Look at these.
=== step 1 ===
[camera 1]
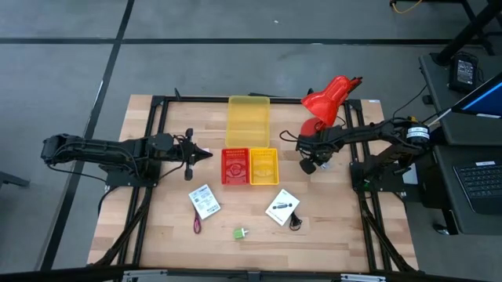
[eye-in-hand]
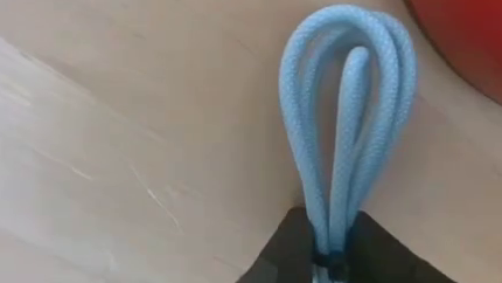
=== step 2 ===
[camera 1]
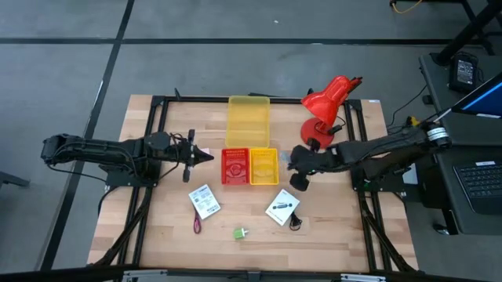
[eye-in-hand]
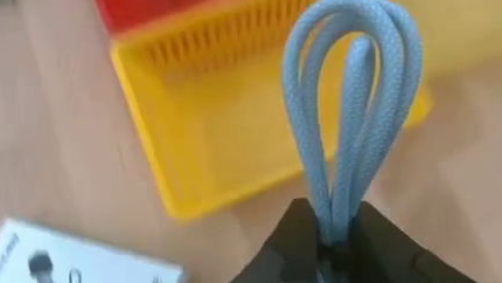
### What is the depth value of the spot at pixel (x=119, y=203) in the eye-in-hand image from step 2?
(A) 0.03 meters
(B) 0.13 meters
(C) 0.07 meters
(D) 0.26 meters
(D)

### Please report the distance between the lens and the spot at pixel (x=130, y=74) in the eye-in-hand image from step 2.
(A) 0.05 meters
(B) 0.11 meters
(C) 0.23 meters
(C)

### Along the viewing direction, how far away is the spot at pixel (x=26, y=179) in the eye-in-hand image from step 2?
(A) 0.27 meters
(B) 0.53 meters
(A)

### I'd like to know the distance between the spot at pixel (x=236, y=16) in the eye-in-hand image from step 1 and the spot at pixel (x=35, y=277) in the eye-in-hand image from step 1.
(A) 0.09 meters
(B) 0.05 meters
(A)

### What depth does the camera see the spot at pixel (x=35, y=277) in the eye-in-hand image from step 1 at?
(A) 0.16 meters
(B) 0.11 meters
(B)

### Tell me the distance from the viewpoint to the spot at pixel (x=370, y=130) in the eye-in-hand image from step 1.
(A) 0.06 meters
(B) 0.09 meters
(B)

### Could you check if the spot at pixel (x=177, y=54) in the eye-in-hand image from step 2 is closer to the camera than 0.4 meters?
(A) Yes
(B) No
(A)

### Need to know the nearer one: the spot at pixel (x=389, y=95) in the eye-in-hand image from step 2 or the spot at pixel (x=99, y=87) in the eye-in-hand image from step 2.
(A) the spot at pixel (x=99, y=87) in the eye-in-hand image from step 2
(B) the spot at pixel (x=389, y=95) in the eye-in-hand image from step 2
(B)

